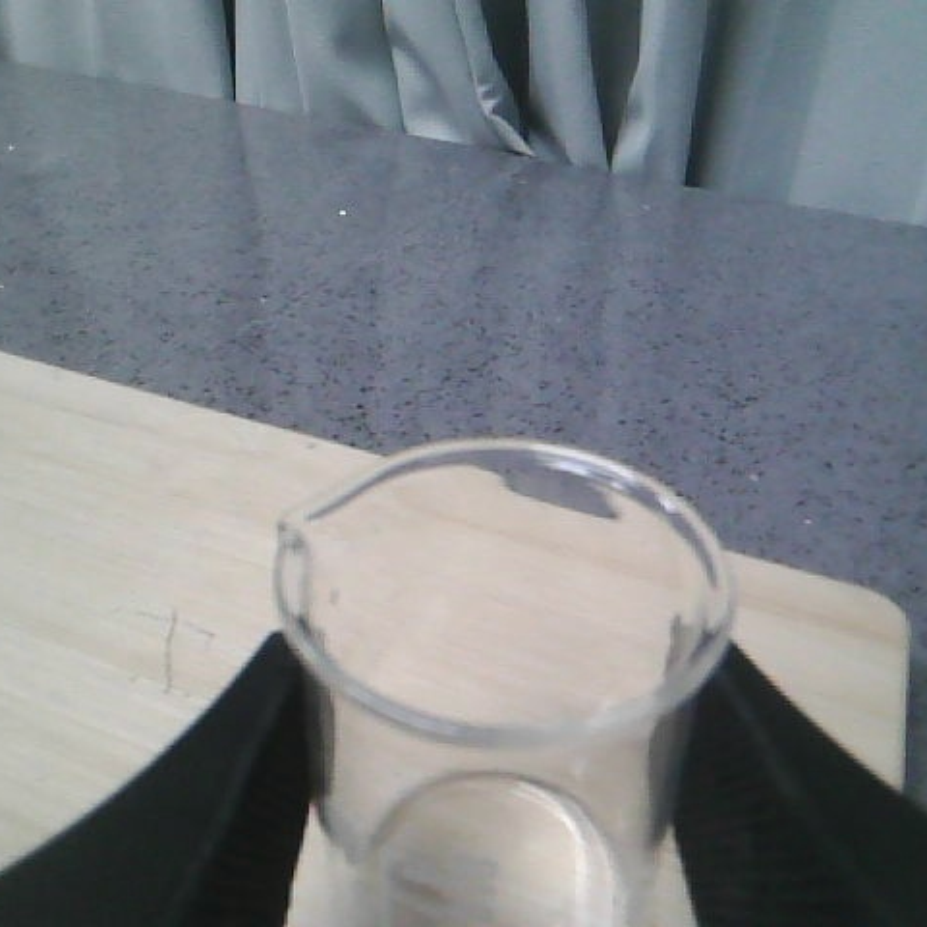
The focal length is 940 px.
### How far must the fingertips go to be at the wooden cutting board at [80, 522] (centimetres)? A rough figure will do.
12 cm.

